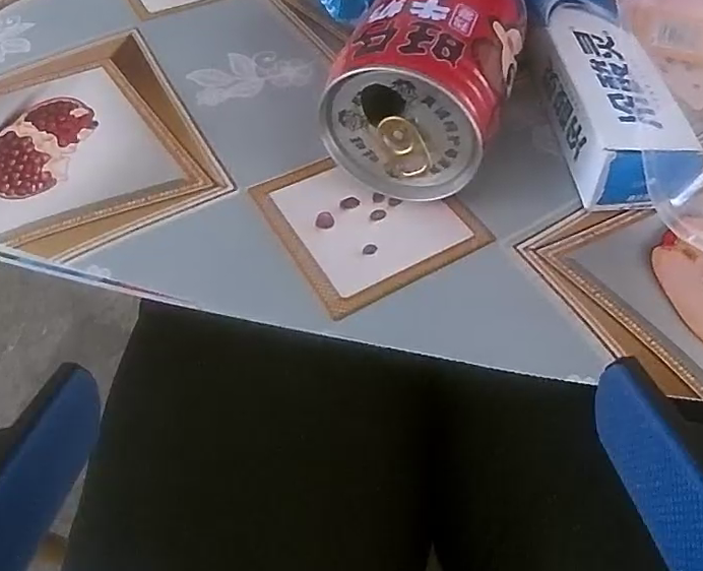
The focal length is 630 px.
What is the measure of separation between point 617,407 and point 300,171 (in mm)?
171

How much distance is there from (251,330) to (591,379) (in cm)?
12.5

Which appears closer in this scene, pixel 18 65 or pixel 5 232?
pixel 5 232

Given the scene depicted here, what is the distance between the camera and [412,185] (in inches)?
8.81

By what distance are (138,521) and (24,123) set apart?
18.4 cm

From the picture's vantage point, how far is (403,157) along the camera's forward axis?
0.708ft

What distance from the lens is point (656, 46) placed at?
241 millimetres

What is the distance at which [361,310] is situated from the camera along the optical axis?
0.21 metres

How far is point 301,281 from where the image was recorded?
21.6 cm

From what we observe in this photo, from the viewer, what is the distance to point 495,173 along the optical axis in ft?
0.81

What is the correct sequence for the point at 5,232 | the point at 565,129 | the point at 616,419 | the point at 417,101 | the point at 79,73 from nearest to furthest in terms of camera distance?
1. the point at 616,419
2. the point at 417,101
3. the point at 5,232
4. the point at 565,129
5. the point at 79,73

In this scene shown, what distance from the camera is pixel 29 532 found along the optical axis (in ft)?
0.26

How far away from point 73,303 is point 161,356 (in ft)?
2.04

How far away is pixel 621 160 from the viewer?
0.689 feet

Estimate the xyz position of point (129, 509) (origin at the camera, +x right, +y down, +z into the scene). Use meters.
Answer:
(-0.077, 0.081, 0.202)

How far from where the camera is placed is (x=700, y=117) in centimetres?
21.4

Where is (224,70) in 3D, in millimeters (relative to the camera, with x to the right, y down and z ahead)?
(-61, -101, 280)

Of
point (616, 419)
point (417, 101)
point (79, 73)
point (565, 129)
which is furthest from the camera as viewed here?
point (79, 73)

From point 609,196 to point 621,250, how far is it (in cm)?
2.1

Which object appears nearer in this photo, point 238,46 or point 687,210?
point 687,210

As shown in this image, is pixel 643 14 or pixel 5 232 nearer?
pixel 5 232

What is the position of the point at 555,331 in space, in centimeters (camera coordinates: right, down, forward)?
(6.9, 1.7, 20.6)

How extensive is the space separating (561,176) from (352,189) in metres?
0.09
